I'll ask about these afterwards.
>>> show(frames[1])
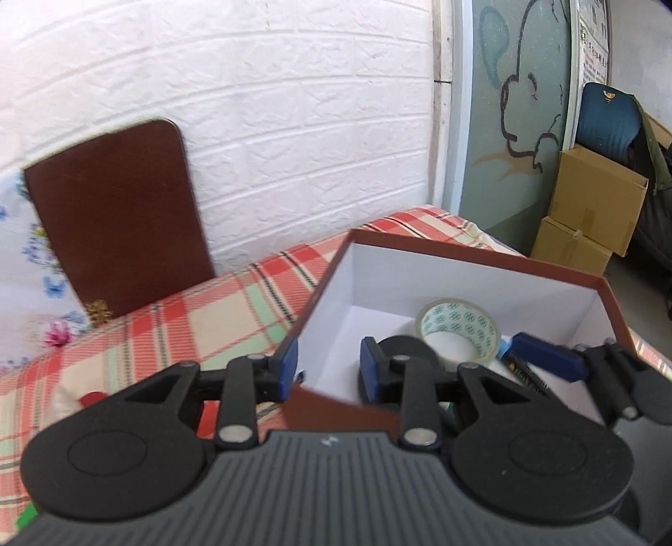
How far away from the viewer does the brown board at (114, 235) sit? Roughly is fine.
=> 0.32 m.
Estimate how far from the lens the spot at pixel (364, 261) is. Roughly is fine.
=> 0.32 m.
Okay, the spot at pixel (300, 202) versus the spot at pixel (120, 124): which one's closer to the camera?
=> The spot at pixel (120, 124).
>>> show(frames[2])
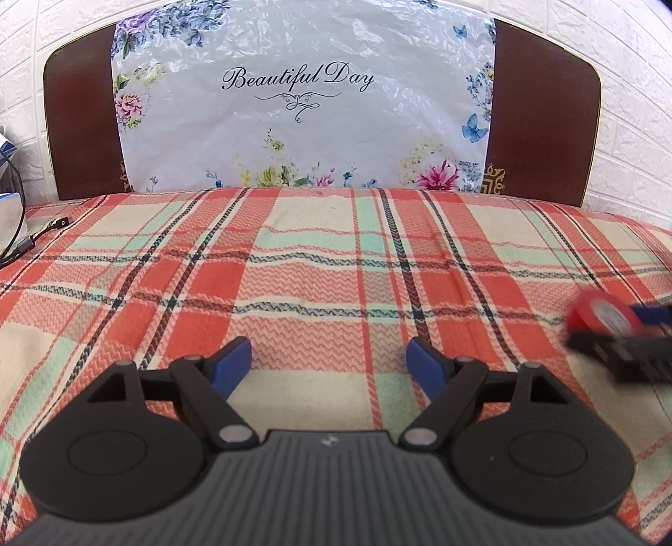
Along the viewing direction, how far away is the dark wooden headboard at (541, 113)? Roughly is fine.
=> 0.30 m.
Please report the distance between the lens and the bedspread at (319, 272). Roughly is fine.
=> 0.20 m.
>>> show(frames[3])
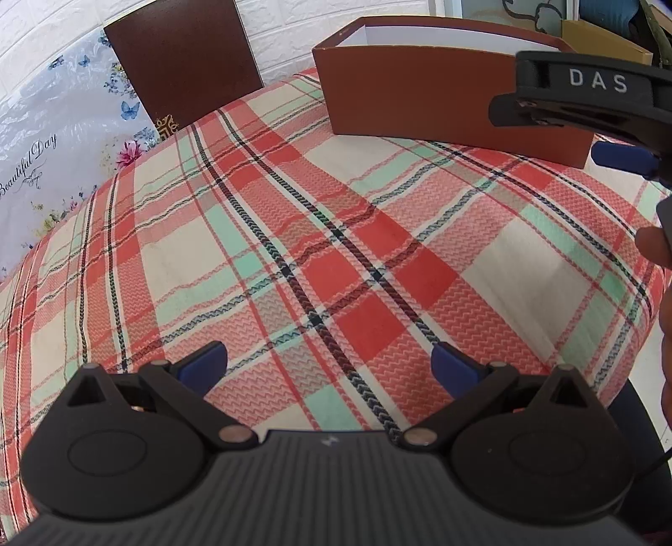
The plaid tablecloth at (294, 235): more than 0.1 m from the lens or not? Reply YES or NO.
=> YES.
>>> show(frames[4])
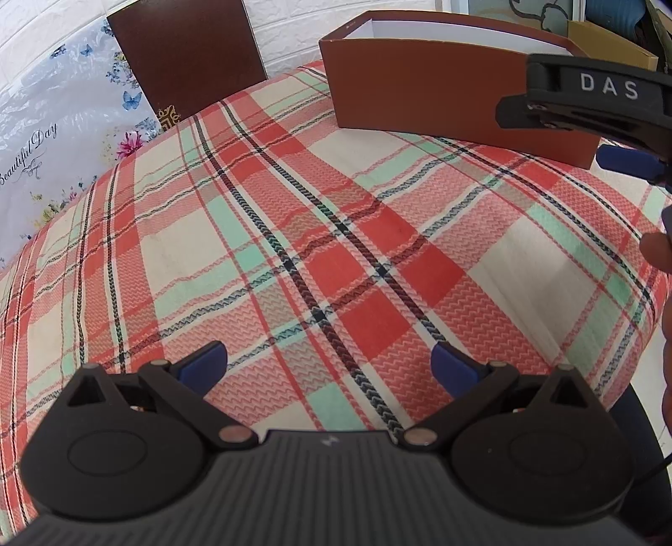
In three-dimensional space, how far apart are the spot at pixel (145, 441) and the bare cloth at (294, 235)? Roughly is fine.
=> 0.19 m.
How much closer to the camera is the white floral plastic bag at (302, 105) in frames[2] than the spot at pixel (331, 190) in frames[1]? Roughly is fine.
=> 0.19 m.
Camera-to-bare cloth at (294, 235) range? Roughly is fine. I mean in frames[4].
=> 0.23 m.
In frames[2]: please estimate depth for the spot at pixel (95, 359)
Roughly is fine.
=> 0.13 m.
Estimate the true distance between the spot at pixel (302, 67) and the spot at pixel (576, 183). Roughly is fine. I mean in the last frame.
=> 0.44 m.
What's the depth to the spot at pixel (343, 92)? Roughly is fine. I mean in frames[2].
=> 0.30 m.
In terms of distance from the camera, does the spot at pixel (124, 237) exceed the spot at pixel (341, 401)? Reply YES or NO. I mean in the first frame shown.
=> YES.
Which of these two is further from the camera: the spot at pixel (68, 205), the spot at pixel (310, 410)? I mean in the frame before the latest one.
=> The spot at pixel (68, 205).
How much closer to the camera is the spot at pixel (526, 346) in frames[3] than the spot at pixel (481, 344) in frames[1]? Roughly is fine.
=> 0.13 m.
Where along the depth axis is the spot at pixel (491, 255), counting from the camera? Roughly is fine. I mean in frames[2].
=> 0.23 m.
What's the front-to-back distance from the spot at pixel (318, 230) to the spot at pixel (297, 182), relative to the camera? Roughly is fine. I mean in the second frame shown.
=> 0.12 m.
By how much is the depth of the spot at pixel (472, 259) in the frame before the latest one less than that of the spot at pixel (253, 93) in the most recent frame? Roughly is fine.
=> 0.22 m.
